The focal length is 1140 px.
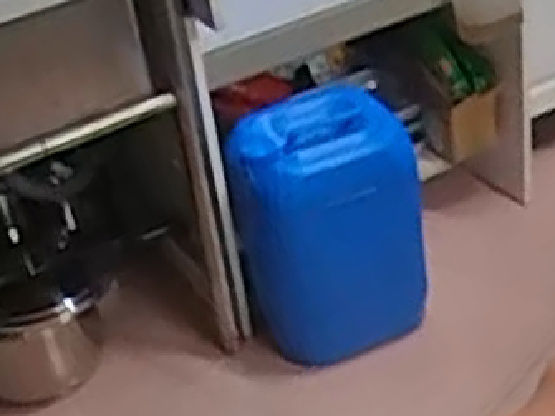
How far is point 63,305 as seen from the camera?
1.909 meters

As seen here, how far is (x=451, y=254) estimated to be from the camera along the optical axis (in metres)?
2.078

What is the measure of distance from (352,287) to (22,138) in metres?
0.580

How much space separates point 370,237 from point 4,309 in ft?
2.040

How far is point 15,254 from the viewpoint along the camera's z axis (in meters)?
1.976

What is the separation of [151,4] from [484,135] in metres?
0.785

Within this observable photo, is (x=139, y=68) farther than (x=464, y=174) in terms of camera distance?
No

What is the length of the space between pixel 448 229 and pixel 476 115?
0.216m

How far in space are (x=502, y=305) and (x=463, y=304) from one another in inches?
3.40

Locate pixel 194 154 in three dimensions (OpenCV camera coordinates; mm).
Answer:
(-134, -86, 1868)

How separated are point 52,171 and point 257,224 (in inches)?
15.43

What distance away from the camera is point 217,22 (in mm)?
1721

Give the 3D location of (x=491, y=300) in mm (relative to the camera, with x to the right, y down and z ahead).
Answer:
(393, 170, 2081)

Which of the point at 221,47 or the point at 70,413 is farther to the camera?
the point at 70,413

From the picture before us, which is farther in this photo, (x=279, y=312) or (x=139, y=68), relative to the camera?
(x=279, y=312)

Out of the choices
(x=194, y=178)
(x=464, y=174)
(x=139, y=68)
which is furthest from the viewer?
(x=464, y=174)

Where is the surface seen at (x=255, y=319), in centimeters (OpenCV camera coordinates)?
(-3.8, 19.7, 202.6)

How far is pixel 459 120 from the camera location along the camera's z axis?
6.860 ft

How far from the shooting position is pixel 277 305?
1970 millimetres

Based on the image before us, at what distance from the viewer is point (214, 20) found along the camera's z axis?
1711 millimetres

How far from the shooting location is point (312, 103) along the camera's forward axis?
1.868 metres

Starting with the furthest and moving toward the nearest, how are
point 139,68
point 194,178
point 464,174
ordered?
point 464,174
point 194,178
point 139,68

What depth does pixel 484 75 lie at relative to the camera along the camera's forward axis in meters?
2.058
